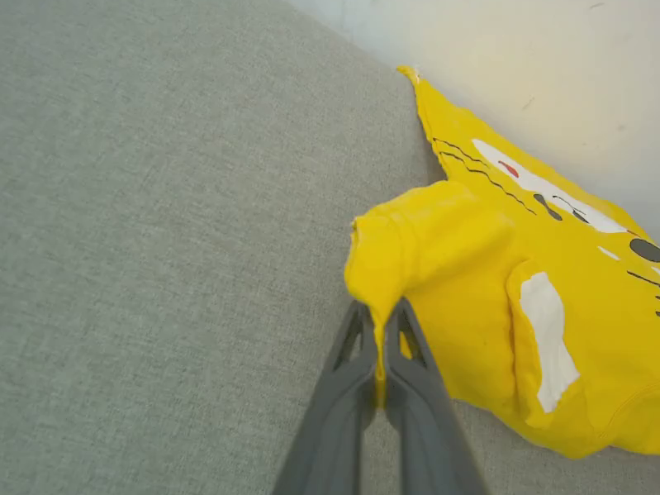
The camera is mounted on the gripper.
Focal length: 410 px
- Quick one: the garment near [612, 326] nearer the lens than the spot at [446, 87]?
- yep
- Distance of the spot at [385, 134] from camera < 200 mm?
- nope
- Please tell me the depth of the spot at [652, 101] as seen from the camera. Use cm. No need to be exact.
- about 45 cm
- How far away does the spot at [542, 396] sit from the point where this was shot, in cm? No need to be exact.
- about 17 cm
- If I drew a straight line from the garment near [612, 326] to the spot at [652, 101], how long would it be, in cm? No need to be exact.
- about 41 cm
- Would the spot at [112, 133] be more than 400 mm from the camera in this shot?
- nope
